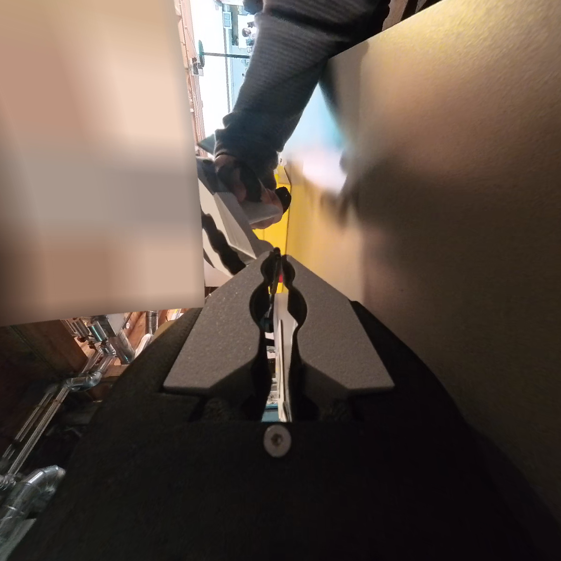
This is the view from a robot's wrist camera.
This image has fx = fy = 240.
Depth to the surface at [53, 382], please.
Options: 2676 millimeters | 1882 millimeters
2676 millimeters
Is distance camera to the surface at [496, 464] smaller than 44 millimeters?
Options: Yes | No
No
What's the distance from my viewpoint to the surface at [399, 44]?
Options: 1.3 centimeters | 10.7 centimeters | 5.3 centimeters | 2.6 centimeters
10.7 centimeters
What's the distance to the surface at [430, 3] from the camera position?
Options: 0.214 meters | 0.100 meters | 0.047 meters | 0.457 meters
0.100 meters
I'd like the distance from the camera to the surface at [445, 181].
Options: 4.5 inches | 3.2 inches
3.2 inches
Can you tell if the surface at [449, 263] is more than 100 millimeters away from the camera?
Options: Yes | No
No
